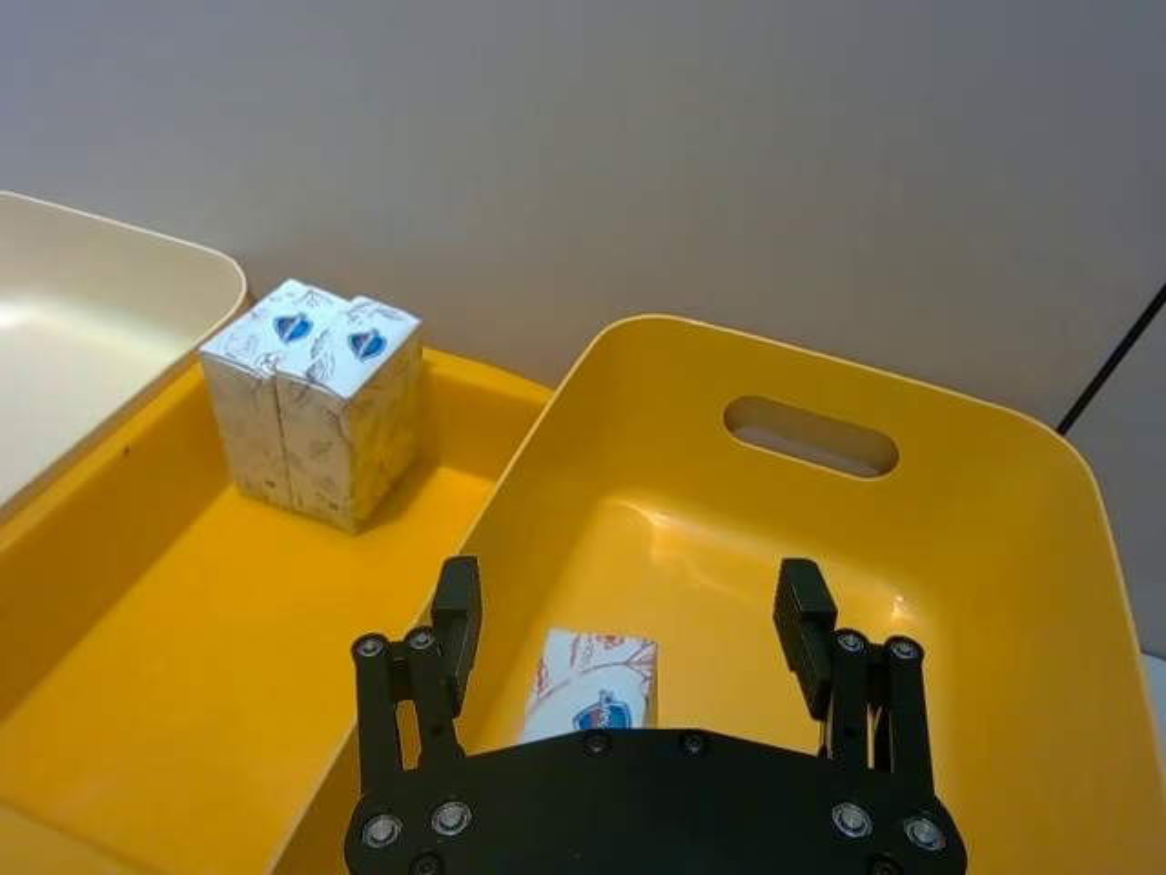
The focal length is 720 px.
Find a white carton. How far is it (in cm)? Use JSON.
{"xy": [241, 356], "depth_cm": 29.6}
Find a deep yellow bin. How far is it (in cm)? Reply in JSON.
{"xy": [638, 520], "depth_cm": 38.0}
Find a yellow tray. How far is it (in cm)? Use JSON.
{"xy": [179, 618], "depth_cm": 32.0}
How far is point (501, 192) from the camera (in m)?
0.308
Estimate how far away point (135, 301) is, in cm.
43.5
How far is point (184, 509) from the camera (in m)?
0.345
